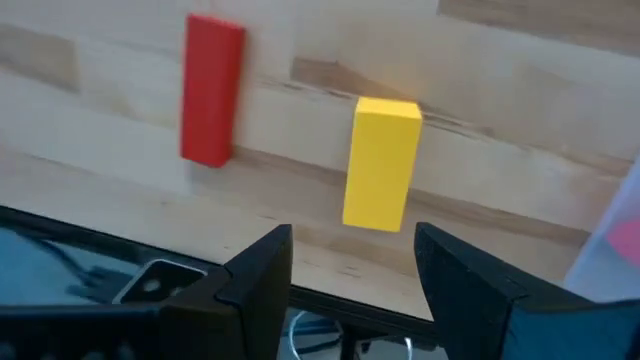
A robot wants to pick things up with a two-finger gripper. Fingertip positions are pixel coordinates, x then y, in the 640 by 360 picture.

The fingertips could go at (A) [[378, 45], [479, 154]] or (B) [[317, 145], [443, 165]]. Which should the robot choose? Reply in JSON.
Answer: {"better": "B", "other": "slips"}

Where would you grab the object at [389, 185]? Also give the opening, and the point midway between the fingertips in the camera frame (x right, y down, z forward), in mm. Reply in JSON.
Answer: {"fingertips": [[331, 152], [429, 162]], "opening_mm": 52, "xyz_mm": [29, -13, 174]}

